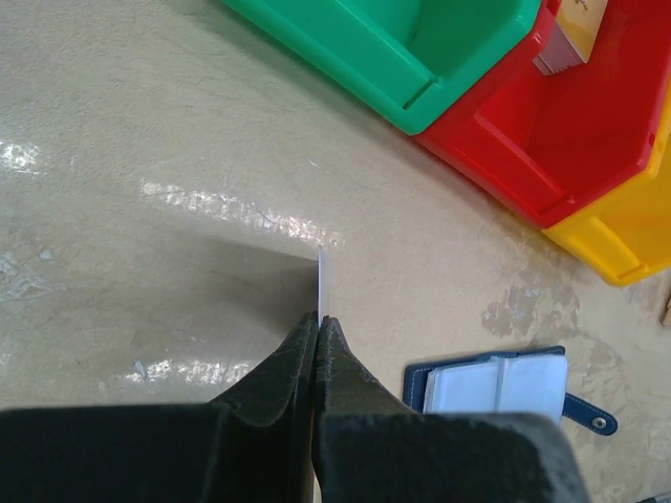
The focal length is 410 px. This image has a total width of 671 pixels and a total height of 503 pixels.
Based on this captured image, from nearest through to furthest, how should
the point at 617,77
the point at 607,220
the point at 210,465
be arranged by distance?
1. the point at 210,465
2. the point at 617,77
3. the point at 607,220

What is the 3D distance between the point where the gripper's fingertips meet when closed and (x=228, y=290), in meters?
0.062

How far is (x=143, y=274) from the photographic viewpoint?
0.558 ft

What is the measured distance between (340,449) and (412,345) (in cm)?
23.0

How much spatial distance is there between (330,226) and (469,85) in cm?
9.4

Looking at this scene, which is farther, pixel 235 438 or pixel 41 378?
pixel 41 378

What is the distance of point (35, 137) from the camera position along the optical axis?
5.81 inches

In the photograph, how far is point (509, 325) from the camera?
0.302 metres

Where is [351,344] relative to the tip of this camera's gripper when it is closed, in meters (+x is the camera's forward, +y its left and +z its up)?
(0.081, -0.013, -0.026)

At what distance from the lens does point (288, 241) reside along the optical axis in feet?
0.668

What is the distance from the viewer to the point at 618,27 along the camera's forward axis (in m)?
0.264

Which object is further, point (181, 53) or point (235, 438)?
point (181, 53)

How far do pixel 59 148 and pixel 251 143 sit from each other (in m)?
0.075

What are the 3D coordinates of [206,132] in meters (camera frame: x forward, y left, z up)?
(0.179, 0.060, 0.054)

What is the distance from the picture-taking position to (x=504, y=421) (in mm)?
33

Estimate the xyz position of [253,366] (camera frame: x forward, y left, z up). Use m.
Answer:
(0.200, 0.044, -0.054)

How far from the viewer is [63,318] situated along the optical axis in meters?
0.157

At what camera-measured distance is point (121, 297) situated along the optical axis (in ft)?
0.547

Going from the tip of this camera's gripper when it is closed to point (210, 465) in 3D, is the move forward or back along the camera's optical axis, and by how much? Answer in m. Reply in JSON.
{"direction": "back", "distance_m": 0.115}

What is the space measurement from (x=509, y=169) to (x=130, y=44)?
0.625 feet

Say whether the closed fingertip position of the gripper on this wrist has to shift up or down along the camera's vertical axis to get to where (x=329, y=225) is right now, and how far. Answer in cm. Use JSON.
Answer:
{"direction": "up", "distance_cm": 4.0}

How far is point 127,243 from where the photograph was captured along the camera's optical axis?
16.6 cm

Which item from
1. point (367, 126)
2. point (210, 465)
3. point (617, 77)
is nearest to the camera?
point (210, 465)

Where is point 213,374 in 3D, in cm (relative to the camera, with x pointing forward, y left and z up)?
(19.0, 6.0, -5.6)

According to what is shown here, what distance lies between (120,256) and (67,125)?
53 mm

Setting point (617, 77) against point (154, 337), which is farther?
point (617, 77)

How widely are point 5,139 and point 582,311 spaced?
402mm
